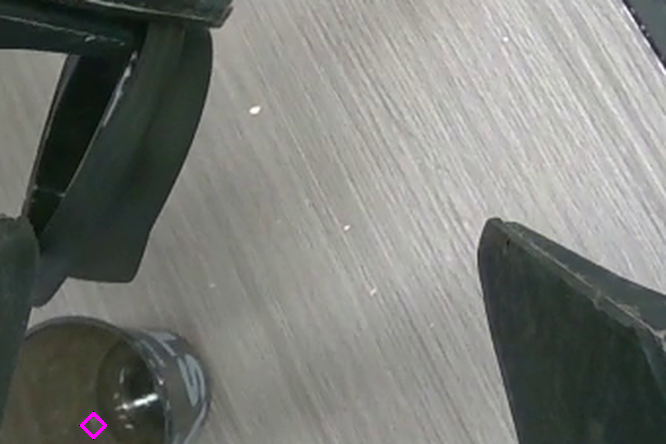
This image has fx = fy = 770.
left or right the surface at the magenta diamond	Left.
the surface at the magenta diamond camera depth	384 millimetres.
